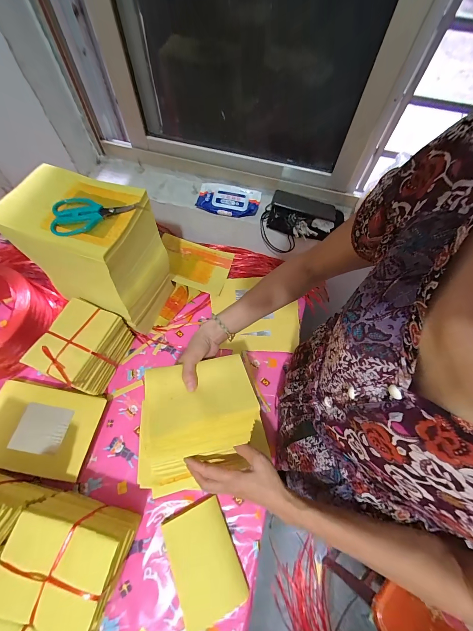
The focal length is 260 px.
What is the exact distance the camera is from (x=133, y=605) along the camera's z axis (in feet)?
1.495

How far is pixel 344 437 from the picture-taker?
0.295m

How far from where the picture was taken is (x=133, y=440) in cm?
57.6

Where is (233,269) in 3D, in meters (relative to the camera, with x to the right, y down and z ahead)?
(-0.010, -0.135, 0.757)

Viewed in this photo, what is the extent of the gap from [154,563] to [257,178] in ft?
2.895

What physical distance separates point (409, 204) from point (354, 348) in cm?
14.4

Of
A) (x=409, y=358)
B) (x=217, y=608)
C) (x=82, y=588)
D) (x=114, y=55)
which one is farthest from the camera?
(x=114, y=55)

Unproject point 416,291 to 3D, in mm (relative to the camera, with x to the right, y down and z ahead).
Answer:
(152, -20, 218)

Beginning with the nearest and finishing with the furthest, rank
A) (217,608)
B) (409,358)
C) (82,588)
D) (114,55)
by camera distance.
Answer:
(409,358) → (82,588) → (217,608) → (114,55)

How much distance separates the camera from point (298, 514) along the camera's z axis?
35.4cm

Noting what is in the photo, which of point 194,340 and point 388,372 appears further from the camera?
point 194,340

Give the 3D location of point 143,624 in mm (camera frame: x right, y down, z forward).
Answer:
(-160, 530, 444)

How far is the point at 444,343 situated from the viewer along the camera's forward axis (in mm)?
182

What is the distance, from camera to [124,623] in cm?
44.5

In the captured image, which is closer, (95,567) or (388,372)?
(388,372)

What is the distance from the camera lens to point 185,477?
0.487 m

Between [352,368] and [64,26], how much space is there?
1.009m

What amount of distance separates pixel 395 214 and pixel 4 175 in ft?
3.655

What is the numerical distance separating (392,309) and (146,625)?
64.9 cm

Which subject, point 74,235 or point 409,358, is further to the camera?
point 74,235

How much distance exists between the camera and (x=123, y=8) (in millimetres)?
585

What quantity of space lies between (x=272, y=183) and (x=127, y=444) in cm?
72.6

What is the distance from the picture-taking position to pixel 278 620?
98.2 cm
